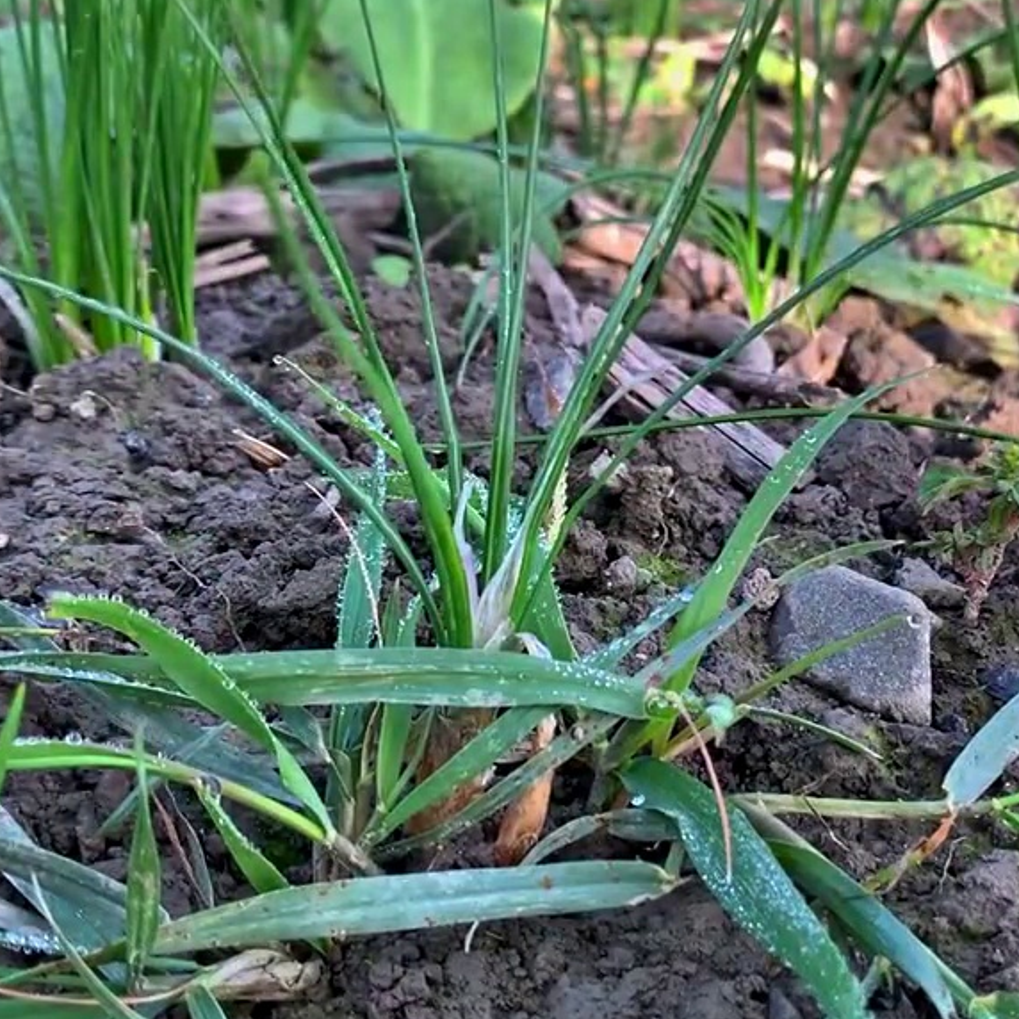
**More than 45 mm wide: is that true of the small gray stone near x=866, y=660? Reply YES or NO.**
NO

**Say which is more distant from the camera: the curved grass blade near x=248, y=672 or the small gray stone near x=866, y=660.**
small gray stone

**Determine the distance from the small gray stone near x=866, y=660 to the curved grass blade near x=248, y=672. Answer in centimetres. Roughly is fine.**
11

